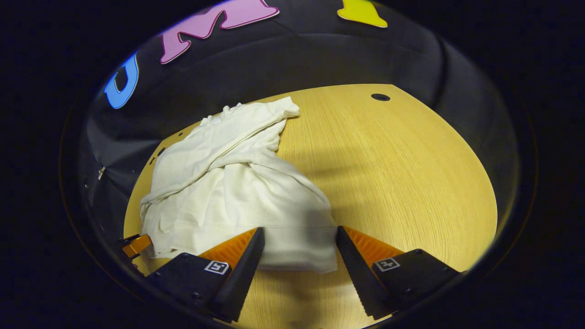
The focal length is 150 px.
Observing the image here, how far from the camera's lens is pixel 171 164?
313 mm

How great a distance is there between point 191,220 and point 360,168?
0.964 ft

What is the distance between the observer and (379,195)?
162 millimetres

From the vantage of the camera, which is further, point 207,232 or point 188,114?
point 188,114

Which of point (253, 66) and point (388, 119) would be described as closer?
point (388, 119)

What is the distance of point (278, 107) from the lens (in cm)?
36.4

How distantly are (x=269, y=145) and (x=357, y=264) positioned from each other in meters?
0.24

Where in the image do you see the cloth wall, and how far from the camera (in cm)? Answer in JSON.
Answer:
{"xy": [320, 59], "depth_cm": 33.4}

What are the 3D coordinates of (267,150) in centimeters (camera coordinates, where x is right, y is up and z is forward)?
(-4.3, 3.3, 23.6)

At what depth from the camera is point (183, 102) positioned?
397mm

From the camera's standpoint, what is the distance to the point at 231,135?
32.7cm

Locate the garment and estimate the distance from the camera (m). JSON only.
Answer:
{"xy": [228, 192], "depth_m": 0.212}

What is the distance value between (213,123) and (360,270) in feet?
1.78

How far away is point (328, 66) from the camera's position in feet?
1.17

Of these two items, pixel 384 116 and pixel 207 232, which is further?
pixel 384 116

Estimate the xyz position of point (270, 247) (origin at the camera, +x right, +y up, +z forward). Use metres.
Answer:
(-0.025, -0.099, 0.138)

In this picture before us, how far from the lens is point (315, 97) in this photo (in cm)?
38.8

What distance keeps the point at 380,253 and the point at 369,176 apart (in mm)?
130

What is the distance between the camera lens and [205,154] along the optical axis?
30.7 cm
